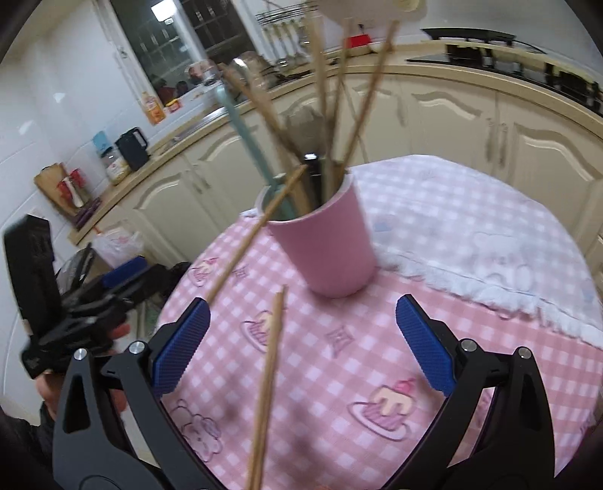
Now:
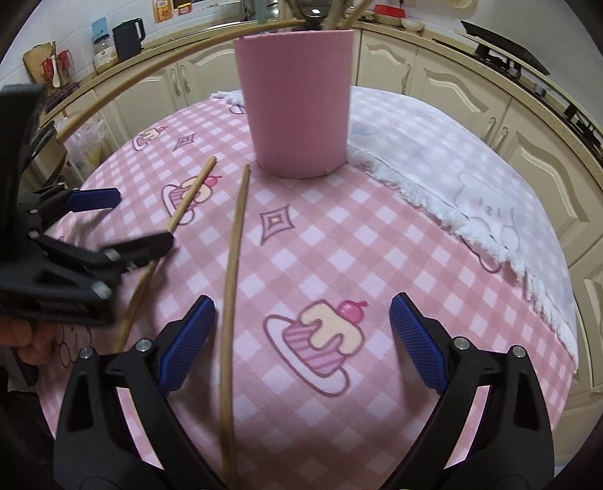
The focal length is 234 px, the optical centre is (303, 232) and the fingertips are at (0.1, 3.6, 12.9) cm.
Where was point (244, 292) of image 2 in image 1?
[331, 393]
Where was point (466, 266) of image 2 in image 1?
[485, 325]
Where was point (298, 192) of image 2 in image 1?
[349, 309]
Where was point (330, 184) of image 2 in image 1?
[371, 295]
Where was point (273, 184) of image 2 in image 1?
[327, 307]
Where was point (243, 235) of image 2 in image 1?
[319, 354]
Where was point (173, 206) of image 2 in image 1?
[258, 340]
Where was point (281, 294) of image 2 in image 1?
[355, 388]
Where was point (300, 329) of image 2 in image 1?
[373, 407]
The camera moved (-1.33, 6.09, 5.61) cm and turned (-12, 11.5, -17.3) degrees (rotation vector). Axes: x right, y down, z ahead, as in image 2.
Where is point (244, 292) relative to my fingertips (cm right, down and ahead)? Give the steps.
Match in image 1: (331, 393)
Lens distortion: too large to triangulate
Depth by eye ~ 12.5 cm
Right of the camera ~ -3.3 cm
Down from the camera ~ 3.4 cm
From the fingertips = (right, down, depth) - fingertips = (-3.3, 3.4, 12.5) - (0.1, 3.6, 12.9) = (-3.4, -0.2, -0.4) cm
Would the fingertips close on that exact spot? maybe
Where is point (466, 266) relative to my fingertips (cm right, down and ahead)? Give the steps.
Match in image 1: (485, 325)
Lens distortion: too large to triangulate
Depth by eye ~ 13.0 cm
Right of the camera ~ 11.2 cm
Down from the camera ~ 2.4 cm
From the fingertips = (right, down, depth) - fingertips = (11.2, 2.4, 13.0) - (0.1, 3.6, 12.9) = (11.1, -1.2, 0.1) cm
Would the fingertips close on that exact spot? no
